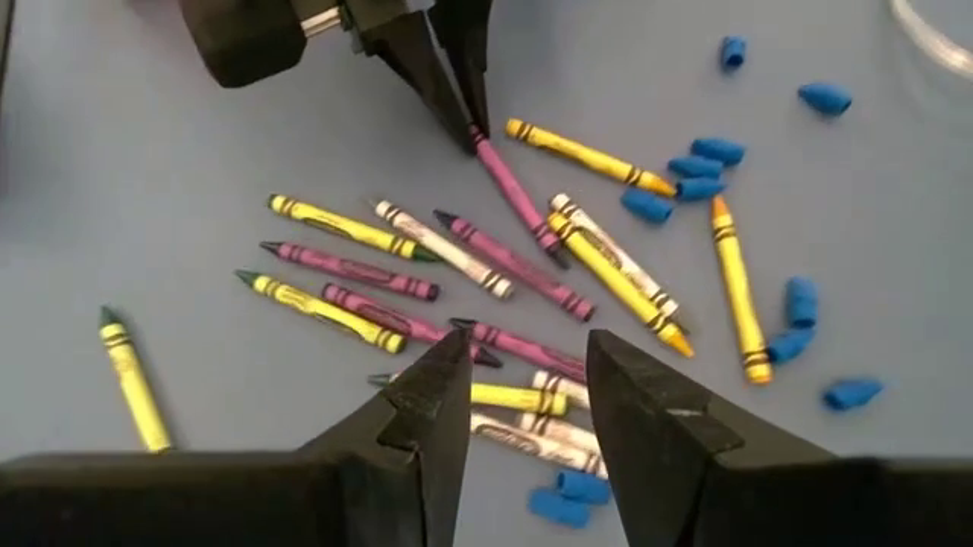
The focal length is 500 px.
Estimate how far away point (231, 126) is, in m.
0.27
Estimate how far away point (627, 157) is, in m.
0.26
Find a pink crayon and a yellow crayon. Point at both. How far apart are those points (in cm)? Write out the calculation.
Pink crayon: at (315, 259), depth: about 24.3 cm
Yellow crayon: at (610, 166), depth: about 24.8 cm
Offset across the image: about 15.3 cm
Depth offset = 24.8 - 24.3 = 0.5 cm
Total distance = sqrt(offset across the image^2 + depth offset^2) = sqrt(15.3^2 + 0.5^2) = 15.3 cm
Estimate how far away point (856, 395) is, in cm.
21.0
